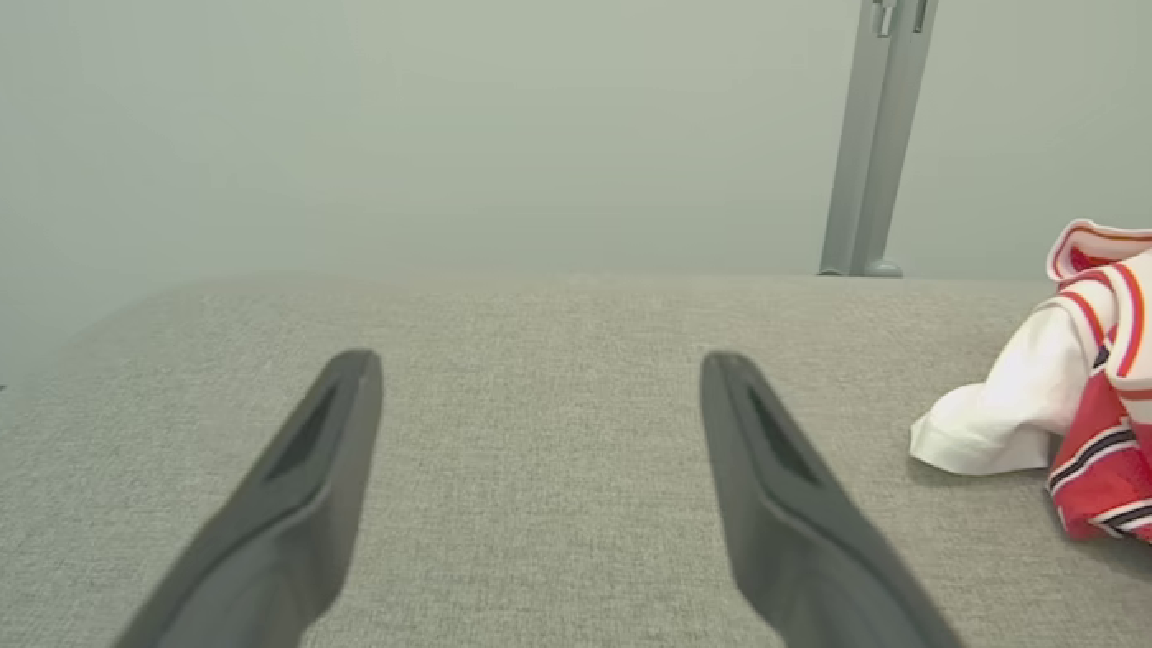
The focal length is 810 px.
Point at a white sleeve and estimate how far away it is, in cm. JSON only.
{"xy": [981, 436], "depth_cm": 29.5}
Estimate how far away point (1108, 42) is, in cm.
70.9
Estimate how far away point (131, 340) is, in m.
0.456
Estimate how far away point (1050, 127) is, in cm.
74.9
